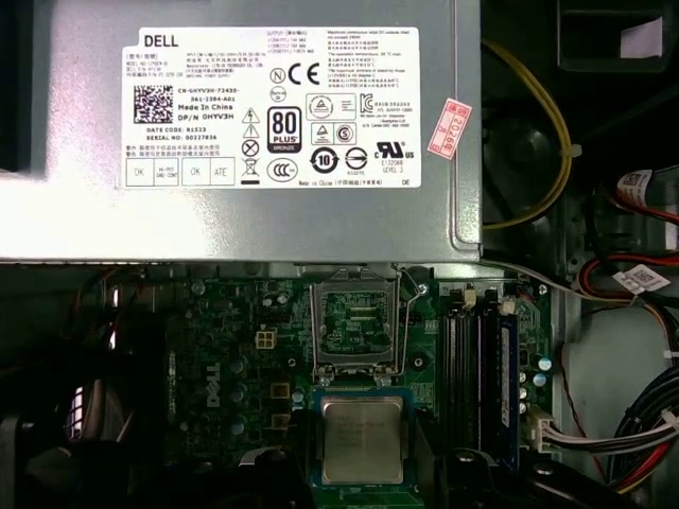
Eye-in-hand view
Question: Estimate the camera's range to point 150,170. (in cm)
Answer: The range from the camera to point 150,170 is 10.9 centimeters.

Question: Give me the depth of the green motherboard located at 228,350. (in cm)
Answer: The green motherboard located at 228,350 is at a depth of 25.0 centimeters.

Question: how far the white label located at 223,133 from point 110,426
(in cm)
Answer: The estimated distance from point 110,426 to the white label located at 223,133 is 13.9 centimeters.

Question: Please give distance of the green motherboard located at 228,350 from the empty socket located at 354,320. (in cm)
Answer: The vector from the green motherboard located at 228,350 to the empty socket located at 354,320 has a length of 7.7 centimeters.

